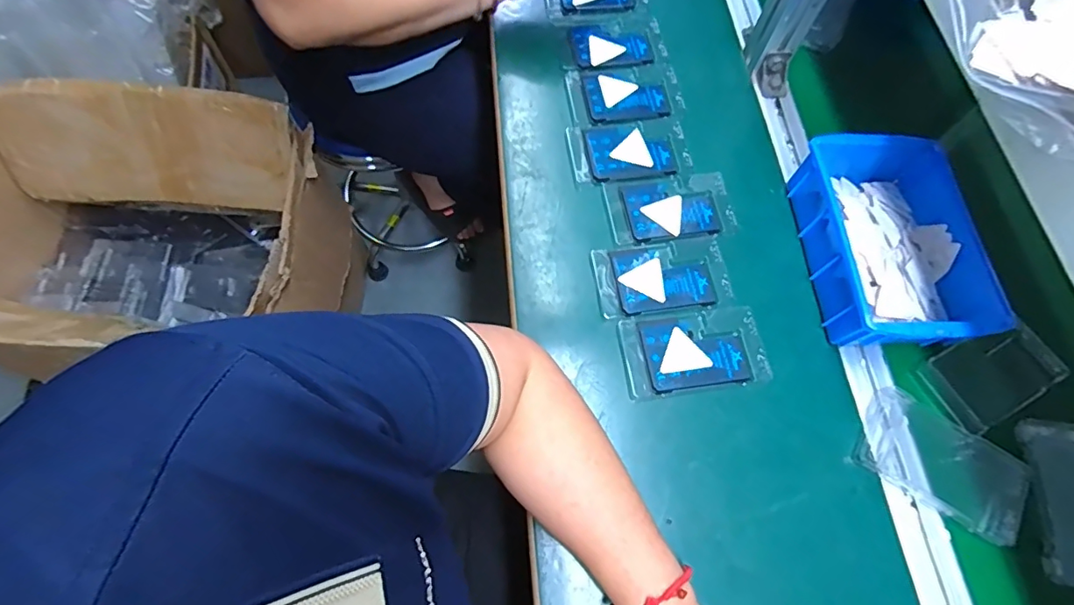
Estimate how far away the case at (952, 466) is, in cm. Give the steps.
Opposite edges: (865, 417), (1023, 512)
Actual size ≈ 15.6 cm
Size in pixels = √((1023 - 865)² + (512 - 417)²) = 184 px
Focal length ≈ 520 px
Depth = focal length · actual size / size in pixels = 520 · 15.6 / 184 = 44.1 cm
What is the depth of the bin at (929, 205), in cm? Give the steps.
Opposite edges: (812, 140), (1014, 325)
Actual size ≈ 25.8 cm
Size in pixels = √((1014 - 812)² + (325 - 140)²) = 274 px
Depth = focal length · actual size / size in pixels = 520 · 25.8 / 274 = 49.0 cm
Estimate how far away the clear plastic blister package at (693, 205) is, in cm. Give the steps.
Opposite edges: (607, 213), (727, 199)
Actual size ≈ 12.3 cm
Size in pixels = √((727 - 607)² + (213 - 199)²) = 121 px
Depth = focal length · actual size / size in pixels = 520 · 12.3 / 121 = 52.9 cm
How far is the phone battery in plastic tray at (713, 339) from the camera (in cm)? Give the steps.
Opposite edges: (624, 361), (761, 340)
Actual size ≈ 12.6 cm
Size in pixels = √((761 - 624)² + (361 - 340)²) = 139 px
Depth = focal length · actual size / size in pixels = 520 · 12.6 / 139 = 47.1 cm
